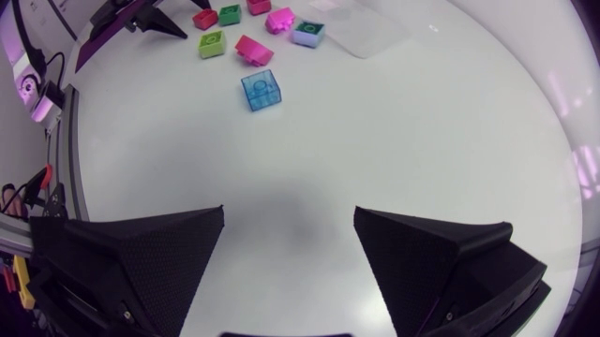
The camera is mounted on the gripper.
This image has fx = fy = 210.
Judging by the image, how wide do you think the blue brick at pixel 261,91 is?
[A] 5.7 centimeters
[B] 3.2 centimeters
B
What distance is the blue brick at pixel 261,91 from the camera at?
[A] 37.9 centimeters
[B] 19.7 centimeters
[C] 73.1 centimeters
B
